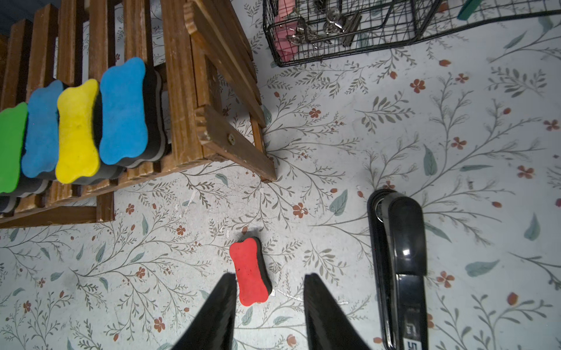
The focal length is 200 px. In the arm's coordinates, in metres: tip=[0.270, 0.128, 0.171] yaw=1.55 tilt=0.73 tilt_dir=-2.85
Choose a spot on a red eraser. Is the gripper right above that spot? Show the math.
Red eraser: pixel (256, 287)
Spot straight below the gripper: (306, 243)
Error right in the picture ≈ -0.059 m
Error up in the picture ≈ -0.046 m
Picture right, in the arm's axes = (cos(yaw), sin(yaw)) = (cos(1.55), sin(1.55)) = (0.021, 1.000)
Picture up, in the arm's axes = (-sin(yaw), cos(yaw)) = (-1.000, 0.021)
Move = error right · picture right + error up · picture up = -0.059 · (0.021, 1.000) + (-0.046) · (-1.000, 0.021) = (0.045, -0.060) m
Target = tip + move = (0.270, 0.128) + (0.045, -0.060) = (0.315, 0.068) m
Distance to move = √(0.045² + (-0.060)²) = 0.075 m
Lined up (within 0.02 m)? 0.075 ≥ 0.02, so no
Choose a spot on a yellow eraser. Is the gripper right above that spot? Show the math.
Yellow eraser: pixel (79, 163)
Spot straight below the gripper: (306, 243)
Error right in the picture ≈ -0.145 m
Error up in the picture ≈ 0.064 m
Picture right, in the arm's axes = (cos(yaw), sin(yaw)) = (cos(1.55), sin(1.55)) = (0.021, 1.000)
Picture up, in the arm's axes = (-sin(yaw), cos(yaw)) = (-1.000, 0.021)
Move = error right · picture right + error up · picture up = -0.145 · (0.021, 1.000) + 0.064 · (-1.000, 0.021) = (-0.067, -0.144) m
Target = tip + move = (0.270, 0.128) + (-0.067, -0.144) = (0.203, -0.016) m
Distance to move = √((-0.067)² + (-0.144)²) = 0.159 m
Lined up (within 0.02 m)? 0.159 ≥ 0.02, so no
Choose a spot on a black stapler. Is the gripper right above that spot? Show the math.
Black stapler: pixel (396, 222)
Spot straight below the gripper: (306, 243)
Error right in the picture ≈ 0.087 m
Error up in the picture ≈ 0.027 m
Picture right, in the arm's axes = (cos(yaw), sin(yaw)) = (cos(1.55), sin(1.55)) = (0.021, 1.000)
Picture up, in the arm's axes = (-sin(yaw), cos(yaw)) = (-1.000, 0.021)
Move = error right · picture right + error up · picture up = 0.087 · (0.021, 1.000) + 0.027 · (-1.000, 0.021) = (-0.025, 0.088) m
Target = tip + move = (0.270, 0.128) + (-0.025, 0.088) = (0.245, 0.216) m
Distance to move = √((-0.025)² + 0.088²) = 0.091 m
Lined up (within 0.02 m)? 0.091 ≥ 0.02, so no
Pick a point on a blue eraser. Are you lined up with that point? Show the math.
Blue eraser: pixel (39, 159)
Spot straight below the gripper: (306, 243)
Error right in the picture ≈ -0.191 m
Error up in the picture ≈ 0.069 m
Picture right, in the arm's axes = (cos(yaw), sin(yaw)) = (cos(1.55), sin(1.55)) = (0.021, 1.000)
Picture up, in the arm's axes = (-sin(yaw), cos(yaw)) = (-1.000, 0.021)
Move = error right · picture right + error up · picture up = -0.191 · (0.021, 1.000) + 0.069 · (-1.000, 0.021) = (-0.073, -0.190) m
Target = tip + move = (0.270, 0.128) + (-0.073, -0.190) = (0.197, -0.062) m
Distance to move = √((-0.073)² + (-0.190)²) = 0.204 m
Lined up (within 0.02 m)? 0.204 ≥ 0.02, so no
